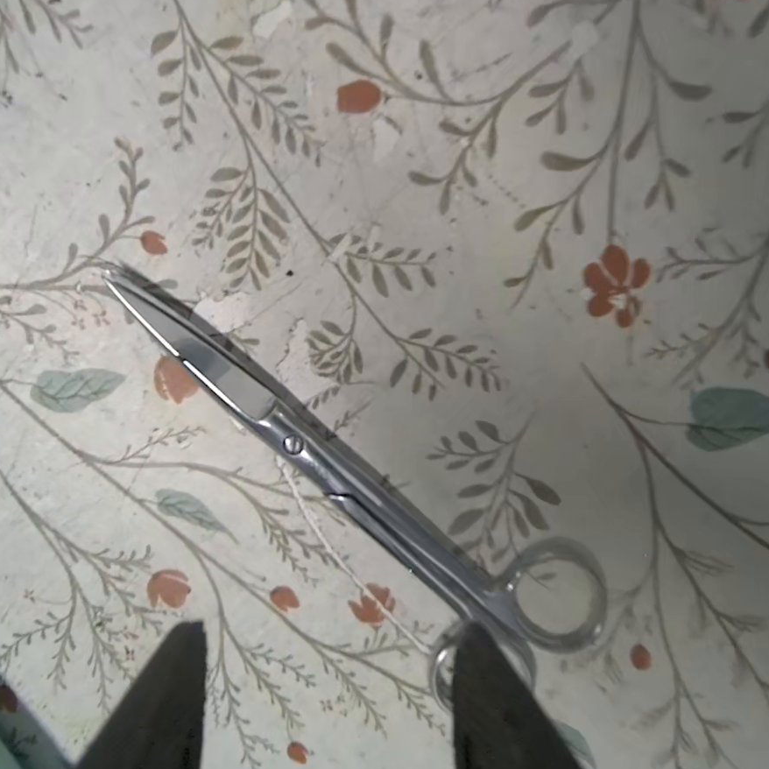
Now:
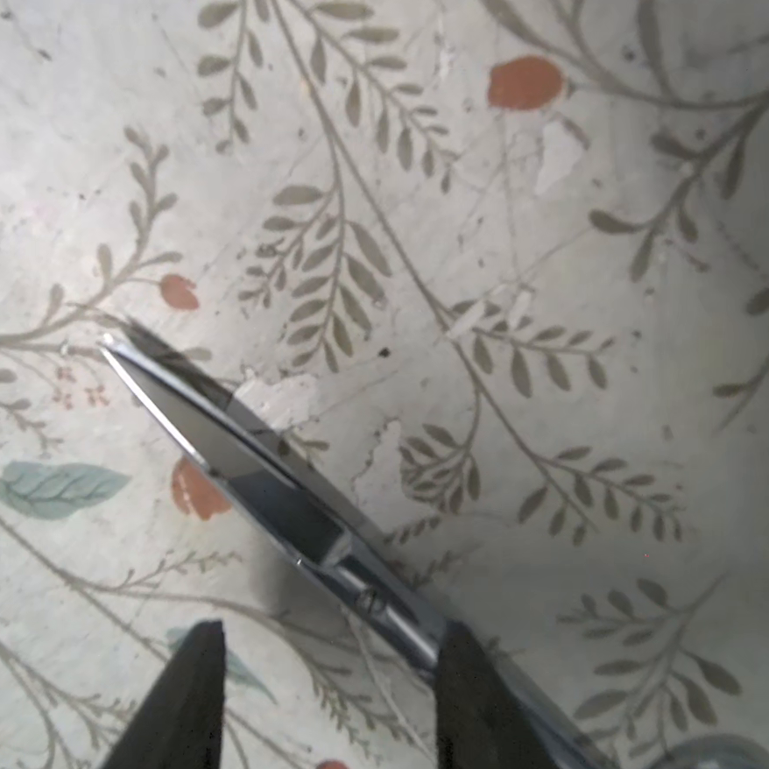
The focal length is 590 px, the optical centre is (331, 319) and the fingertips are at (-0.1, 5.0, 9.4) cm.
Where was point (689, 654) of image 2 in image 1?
[520, 475]
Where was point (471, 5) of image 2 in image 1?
[321, 53]
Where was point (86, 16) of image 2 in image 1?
[88, 72]
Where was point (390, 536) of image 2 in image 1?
[306, 404]
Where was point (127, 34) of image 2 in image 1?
[114, 82]
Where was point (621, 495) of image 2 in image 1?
[456, 360]
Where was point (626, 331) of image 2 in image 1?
[442, 247]
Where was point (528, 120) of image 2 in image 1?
[363, 118]
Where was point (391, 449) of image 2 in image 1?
[301, 340]
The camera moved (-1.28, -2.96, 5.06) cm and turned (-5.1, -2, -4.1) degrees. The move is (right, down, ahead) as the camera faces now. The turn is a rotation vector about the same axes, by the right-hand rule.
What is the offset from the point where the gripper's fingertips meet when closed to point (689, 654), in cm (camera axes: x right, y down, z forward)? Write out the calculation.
Same point in image 1: (520, 475)
Lens distortion: small
Corrected for the turn = (520, 475) rotated by (5.1, 2, 4.1) degrees = (529, 435)
Parallax in y = 435 - 654 = -219 px
Pixels from centre = 435 - 319 = 116 px
Depth = (focal length * move down - pixels from centre * move ahead) / parallax = (590 * (-2.96) - 116 * 5.06) / (-219) = (-1746.4 - 586.96) / (-219) = -2333.36 / (-219) = 10.7 cm
Right of the camera: about 6.5 cm
Down from the camera: about 5.7 cm
Offset = (right, down, depth) - fingertips = (6.5, 5.7, 10.7) - (-0.1, 5.0, 9.4) = (6.6, 0.7, 1.3) cm
Is that point where the fingertips would close? no
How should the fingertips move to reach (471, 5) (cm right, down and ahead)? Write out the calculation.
Same point in image 1: (321, 53)
Lens distortion: small
Corrected for the turn = (321, 53) rotated by (5.1, 2, 4.1) degrees = (363, -12)
Parallax in x = 363 - 471 = -108 px
Pixels from centre = 363 - 331 = 32 px
Depth = (focal length * move right - pixels from centre * move ahead) / parallax = (590 * (-1.28) - 32 * 5.06) / (-108) = (-755.2 - 161.92) / (-108) = -917.12 / (-108) = 8.5 cm
Right of the camera: about 2.0 cm
Down from the camera: about -4.2 cm
Offset = (right, down, depth) - fingertips = (2.0, -4.2, 8.5) - (-0.1, 5.0, 9.4) = (2.1, -9.2, -0.9) cm
Is that point where the fingertips would close? no
